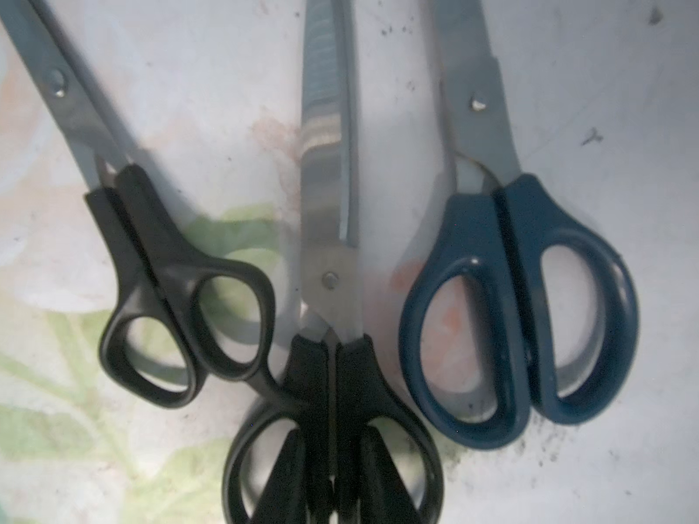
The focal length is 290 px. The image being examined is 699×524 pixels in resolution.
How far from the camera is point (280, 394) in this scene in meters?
0.08

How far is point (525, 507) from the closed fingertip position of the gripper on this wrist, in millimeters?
74

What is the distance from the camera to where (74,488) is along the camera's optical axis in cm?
8.7

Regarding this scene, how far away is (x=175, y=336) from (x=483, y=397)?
96 mm

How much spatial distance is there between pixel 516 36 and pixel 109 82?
0.359 ft

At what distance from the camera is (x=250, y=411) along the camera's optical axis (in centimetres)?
9.0

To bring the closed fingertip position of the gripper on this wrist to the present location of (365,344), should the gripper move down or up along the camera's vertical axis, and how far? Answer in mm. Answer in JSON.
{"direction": "up", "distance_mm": 30}

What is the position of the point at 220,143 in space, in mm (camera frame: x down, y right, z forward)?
(-30, -36, 79)

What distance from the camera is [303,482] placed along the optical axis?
0.240 ft

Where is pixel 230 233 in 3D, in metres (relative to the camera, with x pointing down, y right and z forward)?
(-0.007, -0.035, 0.083)

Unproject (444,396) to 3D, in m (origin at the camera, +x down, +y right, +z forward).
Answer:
(0.040, 0.030, 0.097)

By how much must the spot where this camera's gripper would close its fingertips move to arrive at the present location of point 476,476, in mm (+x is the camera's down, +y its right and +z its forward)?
(15, 50, 8)

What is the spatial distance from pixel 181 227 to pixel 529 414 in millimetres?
111

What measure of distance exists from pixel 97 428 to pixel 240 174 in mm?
88

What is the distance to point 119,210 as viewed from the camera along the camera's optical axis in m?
0.07

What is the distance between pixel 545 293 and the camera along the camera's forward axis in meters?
0.08

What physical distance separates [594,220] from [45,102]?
15.7cm

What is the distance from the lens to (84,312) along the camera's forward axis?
0.08 meters

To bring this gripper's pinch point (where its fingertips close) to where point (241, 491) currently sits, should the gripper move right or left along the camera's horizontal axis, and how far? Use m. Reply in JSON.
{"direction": "left", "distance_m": 0.027}

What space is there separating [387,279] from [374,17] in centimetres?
6.6

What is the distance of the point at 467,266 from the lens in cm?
8.4

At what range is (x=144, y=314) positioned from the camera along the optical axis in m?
0.08
